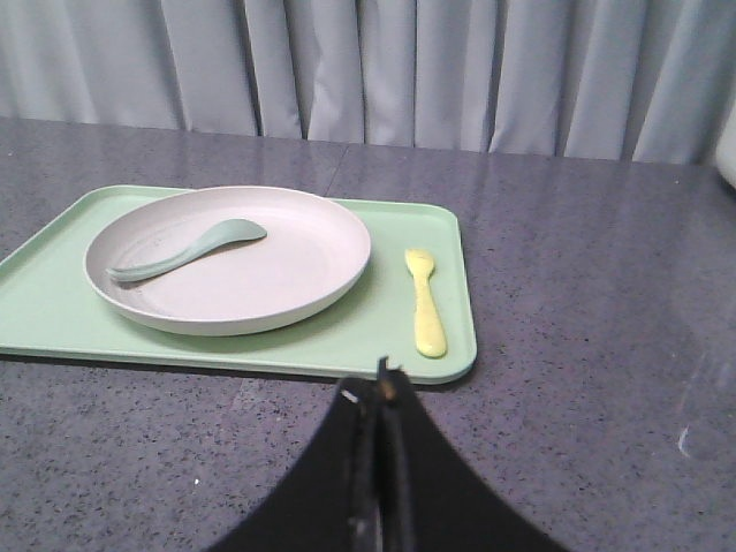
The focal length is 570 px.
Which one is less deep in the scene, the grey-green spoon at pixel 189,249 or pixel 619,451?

pixel 619,451

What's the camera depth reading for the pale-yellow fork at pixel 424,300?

approximately 449 mm

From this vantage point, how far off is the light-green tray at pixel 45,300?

approximately 441 mm

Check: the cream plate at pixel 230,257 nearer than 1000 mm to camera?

yes

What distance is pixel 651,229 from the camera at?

approximately 593 mm

